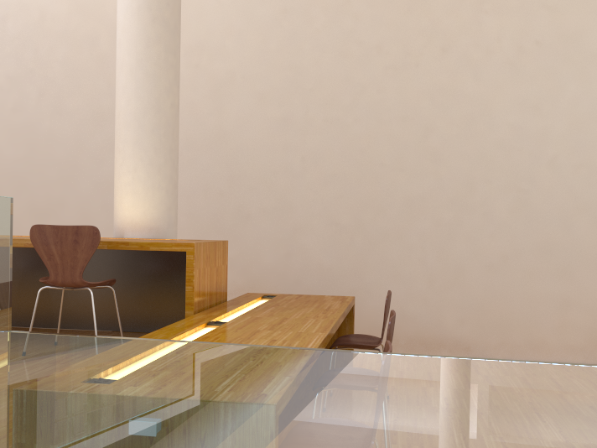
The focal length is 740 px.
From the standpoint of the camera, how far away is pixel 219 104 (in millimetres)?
6571

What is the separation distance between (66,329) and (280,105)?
8.99ft

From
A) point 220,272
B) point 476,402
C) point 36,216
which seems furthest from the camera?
point 36,216

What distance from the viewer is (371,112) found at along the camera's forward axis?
638 cm

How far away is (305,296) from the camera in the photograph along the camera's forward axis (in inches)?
199

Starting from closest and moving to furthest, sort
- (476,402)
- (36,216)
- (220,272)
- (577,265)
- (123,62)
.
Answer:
1. (476,402)
2. (220,272)
3. (123,62)
4. (577,265)
5. (36,216)

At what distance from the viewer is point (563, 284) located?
20.2 feet

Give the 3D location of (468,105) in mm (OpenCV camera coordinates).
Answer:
(1421, -993, 6269)

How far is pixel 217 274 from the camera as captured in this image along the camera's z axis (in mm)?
4479

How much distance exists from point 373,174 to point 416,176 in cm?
36

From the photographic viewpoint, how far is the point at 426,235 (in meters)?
6.31

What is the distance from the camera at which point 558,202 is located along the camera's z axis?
20.2ft

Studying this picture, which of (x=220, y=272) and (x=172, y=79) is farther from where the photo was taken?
(x=172, y=79)

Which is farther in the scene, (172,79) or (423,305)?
(423,305)

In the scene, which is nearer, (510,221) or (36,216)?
(510,221)

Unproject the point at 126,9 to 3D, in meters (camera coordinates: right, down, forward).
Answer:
(-1.13, -1.40, 4.89)

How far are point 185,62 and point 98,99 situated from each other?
872mm

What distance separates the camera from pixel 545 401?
175 cm

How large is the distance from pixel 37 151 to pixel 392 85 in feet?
10.7

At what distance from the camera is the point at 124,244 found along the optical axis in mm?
4041

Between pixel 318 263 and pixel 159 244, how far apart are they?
260 cm

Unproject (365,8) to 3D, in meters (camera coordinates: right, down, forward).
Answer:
(0.57, -1.83, 6.39)

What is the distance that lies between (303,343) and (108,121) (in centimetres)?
432
